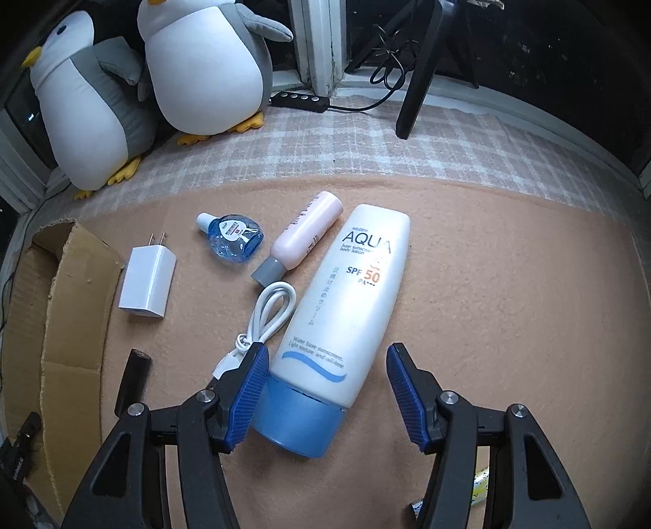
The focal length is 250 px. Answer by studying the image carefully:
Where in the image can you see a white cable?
(269,318)

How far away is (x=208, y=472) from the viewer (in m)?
0.043

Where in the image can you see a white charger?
(149, 285)

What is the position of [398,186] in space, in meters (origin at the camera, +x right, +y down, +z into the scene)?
(0.054, -0.073, 0.178)

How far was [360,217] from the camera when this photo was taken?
13.6 centimetres

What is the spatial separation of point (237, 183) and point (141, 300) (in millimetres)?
119

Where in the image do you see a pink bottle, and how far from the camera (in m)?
(305,236), 0.148 m

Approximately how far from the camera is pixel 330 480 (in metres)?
0.109

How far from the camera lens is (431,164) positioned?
7.48 inches

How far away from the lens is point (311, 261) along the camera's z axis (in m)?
0.158

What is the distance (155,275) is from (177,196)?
92 mm

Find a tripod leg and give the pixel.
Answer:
(419, 73)

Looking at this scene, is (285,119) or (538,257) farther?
(285,119)

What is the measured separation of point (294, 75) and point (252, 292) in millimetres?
287

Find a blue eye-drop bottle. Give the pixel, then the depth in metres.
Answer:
[234, 240], 0.148 metres

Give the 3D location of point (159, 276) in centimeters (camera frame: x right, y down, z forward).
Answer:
(-11.3, -0.4, 14.2)

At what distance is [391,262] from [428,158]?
0.445ft

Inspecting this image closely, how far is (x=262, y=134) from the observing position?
216 mm

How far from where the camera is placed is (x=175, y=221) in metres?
0.179

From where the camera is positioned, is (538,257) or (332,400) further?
(538,257)

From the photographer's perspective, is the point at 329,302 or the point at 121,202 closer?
the point at 329,302

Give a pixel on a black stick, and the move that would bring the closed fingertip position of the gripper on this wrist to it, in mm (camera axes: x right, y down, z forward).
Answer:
[132, 379], offset (-130, 27, -9)

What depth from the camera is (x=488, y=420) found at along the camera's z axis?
6.2 centimetres
